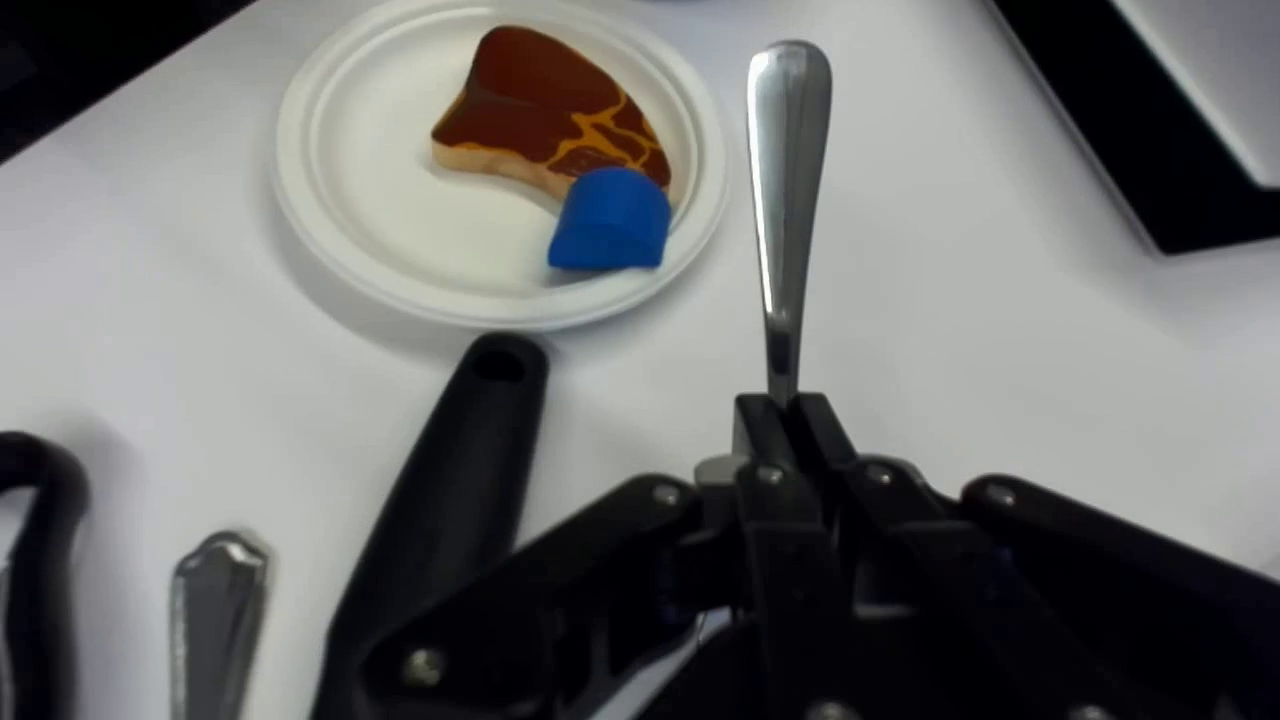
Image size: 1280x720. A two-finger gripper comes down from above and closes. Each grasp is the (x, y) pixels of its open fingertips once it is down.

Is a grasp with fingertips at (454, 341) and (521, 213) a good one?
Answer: No

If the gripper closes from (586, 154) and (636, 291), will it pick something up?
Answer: Yes

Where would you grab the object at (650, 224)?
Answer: [[601, 293], [629, 152]]

